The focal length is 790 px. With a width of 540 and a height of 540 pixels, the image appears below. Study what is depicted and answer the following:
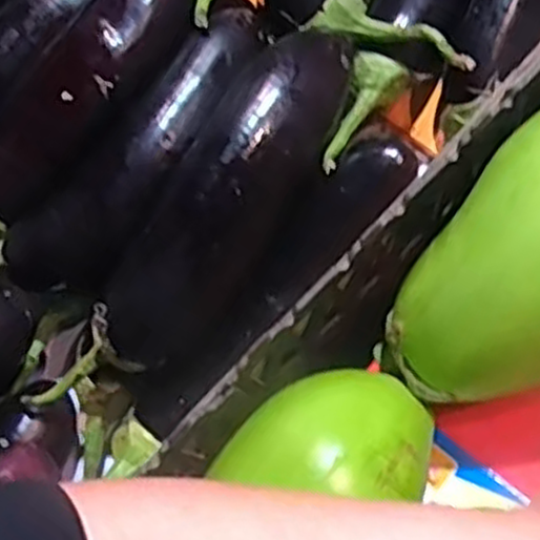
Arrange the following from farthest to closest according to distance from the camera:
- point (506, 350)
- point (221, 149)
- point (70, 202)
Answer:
point (70, 202) → point (221, 149) → point (506, 350)

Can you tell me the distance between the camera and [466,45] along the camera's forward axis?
478 mm

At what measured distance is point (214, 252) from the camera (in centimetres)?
42.2

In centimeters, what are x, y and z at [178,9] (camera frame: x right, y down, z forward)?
(-5.8, -16.3, 48.7)

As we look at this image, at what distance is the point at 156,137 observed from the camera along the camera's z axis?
0.459m

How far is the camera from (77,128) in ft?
1.565

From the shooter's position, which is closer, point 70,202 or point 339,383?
point 339,383

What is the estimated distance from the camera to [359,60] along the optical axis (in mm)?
479

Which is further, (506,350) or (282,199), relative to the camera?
(282,199)

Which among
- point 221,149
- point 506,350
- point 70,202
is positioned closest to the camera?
point 506,350

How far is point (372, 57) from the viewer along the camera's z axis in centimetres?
48.1

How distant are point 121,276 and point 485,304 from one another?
193 mm

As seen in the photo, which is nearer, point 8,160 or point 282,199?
point 282,199

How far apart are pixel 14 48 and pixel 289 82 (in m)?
0.202

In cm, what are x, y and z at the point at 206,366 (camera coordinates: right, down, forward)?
(-3.6, 5.5, 45.8)

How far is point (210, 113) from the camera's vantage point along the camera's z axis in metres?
0.444

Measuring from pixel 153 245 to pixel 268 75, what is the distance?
4.59 inches

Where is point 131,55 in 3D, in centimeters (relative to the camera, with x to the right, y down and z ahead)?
(-8.5, -13.3, 48.2)

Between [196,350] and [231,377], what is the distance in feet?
0.191

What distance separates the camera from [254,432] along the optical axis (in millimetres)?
399

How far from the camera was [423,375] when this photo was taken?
1.317 feet

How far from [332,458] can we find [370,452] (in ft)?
0.061
